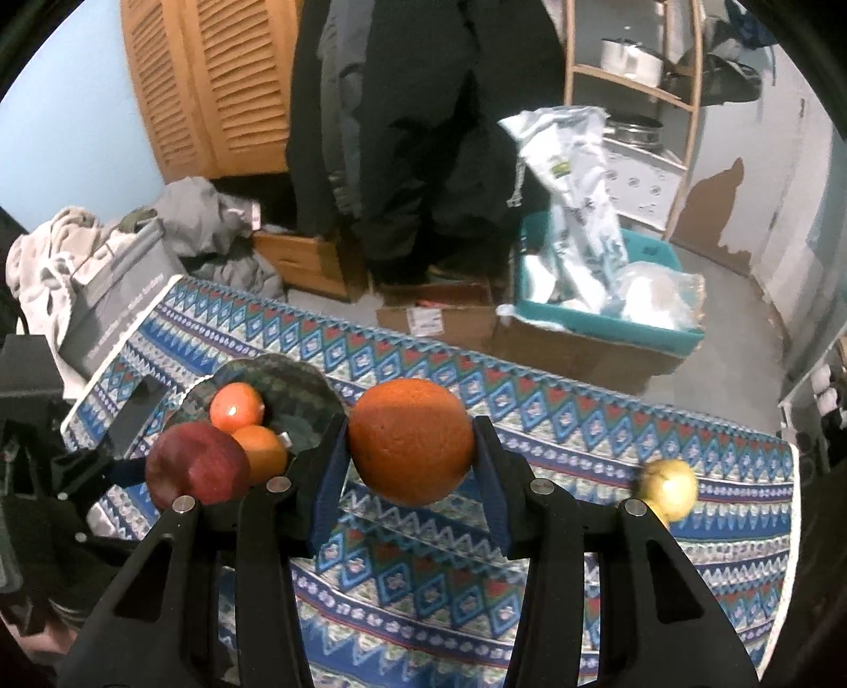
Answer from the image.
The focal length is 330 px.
**From where this photo was taken, how far away is the apple at [195, 459]? Use a full sentence.**
The apple at [195, 459] lies at roughly 0.147 m from the camera.

**Quick check: width of the dark orange at [410, 428]? Use a full sentence.**
The width across the dark orange at [410, 428] works out to 0.041 m.

**From where the camera stands, is the dark orange at [410, 428] or the cloth at [419, 588] closer? Use a full sentence.**
Comparing the dark orange at [410, 428] with the cloth at [419, 588], the nearer to the camera is the dark orange.

**Find the real distance, not the image one, between the dark orange at [410, 428] and the cloth at [419, 588]. Use a full sentence.**
As the crow flies, the dark orange at [410, 428] to the cloth at [419, 588] is 0.219 m.

